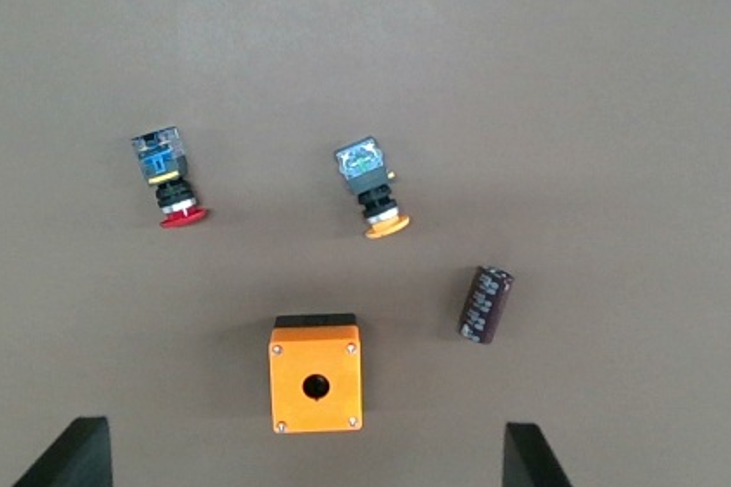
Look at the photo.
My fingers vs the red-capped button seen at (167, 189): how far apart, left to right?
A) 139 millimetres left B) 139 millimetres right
A) 139 millimetres left
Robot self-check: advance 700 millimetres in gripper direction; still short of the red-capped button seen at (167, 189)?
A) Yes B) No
B) No
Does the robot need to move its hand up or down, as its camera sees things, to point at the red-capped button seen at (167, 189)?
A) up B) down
A) up
